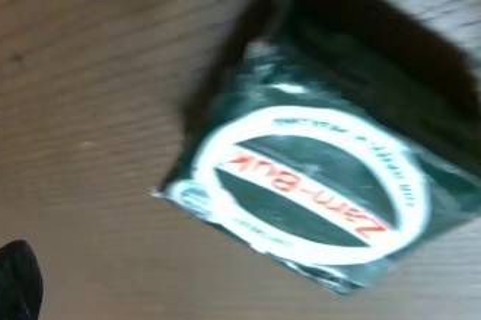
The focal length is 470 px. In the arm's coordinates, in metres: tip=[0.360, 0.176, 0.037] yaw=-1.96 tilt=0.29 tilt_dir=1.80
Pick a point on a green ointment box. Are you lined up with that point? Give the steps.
Green ointment box: at (334, 165)
Spot straight below the gripper: (288, 193)
Offset right in the picture ≈ 0.011 m
Offset up in the picture ≈ 0.011 m
Picture right, in the arm's axes = (cos(yaw), sin(yaw)) = (cos(-1.96), sin(-1.96)) = (-0.379, -0.925)
Picture up, in the arm's axes = (-sin(yaw), cos(yaw)) = (0.925, -0.379)
Move = offset right · picture right + offset up · picture up = 0.011 · (-0.379, -0.925) + 0.011 · (0.925, -0.379) = (0.006, -0.014) m
Target = tip + move = (0.360, 0.176) + (0.006, -0.014) = (0.366, 0.162) m
Distance to move = √(0.006² + (-0.014)²) = 0.015 m
Lined up (within 0.02 m)? 0.015 < 0.02, so yes
